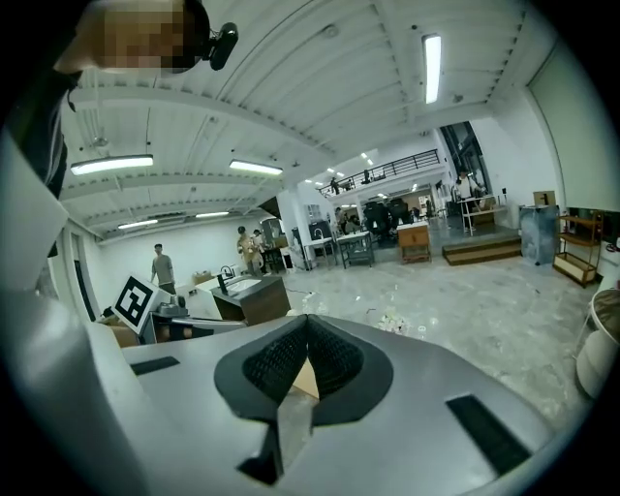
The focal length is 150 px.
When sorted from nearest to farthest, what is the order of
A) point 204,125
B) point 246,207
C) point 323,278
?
1. point 204,125
2. point 323,278
3. point 246,207

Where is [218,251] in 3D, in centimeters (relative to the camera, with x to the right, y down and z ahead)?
(-318.4, 24.0, 458.0)

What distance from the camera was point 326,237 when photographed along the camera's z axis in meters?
4.086

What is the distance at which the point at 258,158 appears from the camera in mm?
2708

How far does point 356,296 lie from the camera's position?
204.1cm

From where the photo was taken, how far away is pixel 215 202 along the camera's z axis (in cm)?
408.5

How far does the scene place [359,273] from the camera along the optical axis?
9.538ft

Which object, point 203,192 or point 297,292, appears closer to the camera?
point 297,292

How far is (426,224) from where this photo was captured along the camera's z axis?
2.271 m

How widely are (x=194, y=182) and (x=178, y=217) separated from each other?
2297mm

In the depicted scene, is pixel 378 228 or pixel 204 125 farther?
pixel 378 228

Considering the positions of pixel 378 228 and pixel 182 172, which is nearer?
pixel 182 172

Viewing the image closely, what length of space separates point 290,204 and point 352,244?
7.667 ft

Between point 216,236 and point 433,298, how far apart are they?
5.777m

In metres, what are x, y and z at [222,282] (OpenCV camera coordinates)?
(-0.830, 0.358, 1.236)

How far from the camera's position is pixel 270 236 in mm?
5232

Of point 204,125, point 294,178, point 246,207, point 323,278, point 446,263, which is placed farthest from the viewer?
point 246,207

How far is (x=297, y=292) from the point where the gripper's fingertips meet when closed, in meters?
2.838

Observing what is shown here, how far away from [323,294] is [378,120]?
3383 millimetres

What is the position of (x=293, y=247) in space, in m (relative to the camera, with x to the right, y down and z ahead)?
(-0.506, 0.088, 4.232)

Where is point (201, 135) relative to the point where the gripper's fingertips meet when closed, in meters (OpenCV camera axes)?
(-1.567, -1.629, 1.405)

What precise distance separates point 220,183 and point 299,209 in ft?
7.248

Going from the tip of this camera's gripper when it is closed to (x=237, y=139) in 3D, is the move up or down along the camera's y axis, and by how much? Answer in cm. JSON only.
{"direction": "up", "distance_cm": 177.3}

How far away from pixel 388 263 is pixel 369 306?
5.387 ft

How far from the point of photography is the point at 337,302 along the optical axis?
2.037 metres

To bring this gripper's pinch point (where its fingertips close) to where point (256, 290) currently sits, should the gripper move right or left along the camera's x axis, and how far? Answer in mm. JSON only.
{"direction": "left", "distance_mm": 450}

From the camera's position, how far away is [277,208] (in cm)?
511.7
